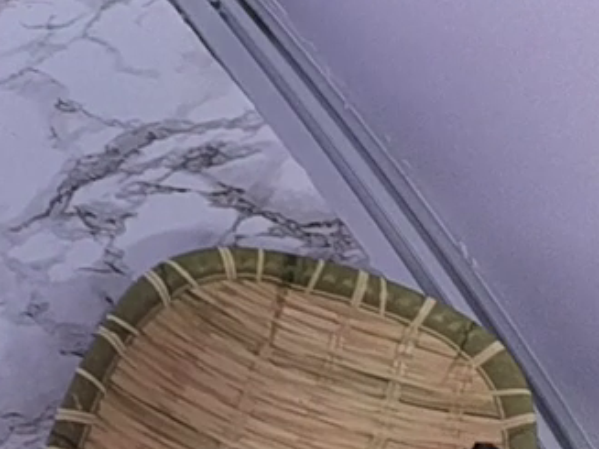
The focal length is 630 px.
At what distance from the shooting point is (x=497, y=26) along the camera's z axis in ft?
0.94

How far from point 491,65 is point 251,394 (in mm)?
193

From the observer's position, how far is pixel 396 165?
1.240ft

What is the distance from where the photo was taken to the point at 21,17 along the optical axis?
0.34m

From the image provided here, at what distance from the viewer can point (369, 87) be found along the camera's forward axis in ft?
1.27

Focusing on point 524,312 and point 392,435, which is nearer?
point 392,435

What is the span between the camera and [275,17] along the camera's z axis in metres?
0.43

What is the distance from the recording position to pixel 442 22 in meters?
0.32

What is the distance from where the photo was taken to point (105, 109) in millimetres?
313

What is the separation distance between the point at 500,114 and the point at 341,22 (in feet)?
0.43

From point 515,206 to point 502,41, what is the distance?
8.4cm

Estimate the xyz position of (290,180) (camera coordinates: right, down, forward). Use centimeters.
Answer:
(-0.4, -2.1, 31.0)

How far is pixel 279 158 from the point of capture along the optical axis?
0.32 m

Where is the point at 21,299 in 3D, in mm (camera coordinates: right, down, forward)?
(-115, 33, 244)

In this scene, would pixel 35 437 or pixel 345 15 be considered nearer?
pixel 35 437

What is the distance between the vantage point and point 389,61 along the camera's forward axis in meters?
0.36

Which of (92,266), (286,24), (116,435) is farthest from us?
(286,24)

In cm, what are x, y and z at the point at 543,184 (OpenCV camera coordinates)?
(12.1, -1.8, 29.7)

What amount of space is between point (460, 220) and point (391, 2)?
12.8 centimetres

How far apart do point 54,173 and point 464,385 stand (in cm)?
20.7

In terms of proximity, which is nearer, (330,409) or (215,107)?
(330,409)

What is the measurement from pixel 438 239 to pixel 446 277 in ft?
0.13

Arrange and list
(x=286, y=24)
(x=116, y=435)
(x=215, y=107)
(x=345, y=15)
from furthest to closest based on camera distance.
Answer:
1. (x=286, y=24)
2. (x=345, y=15)
3. (x=215, y=107)
4. (x=116, y=435)
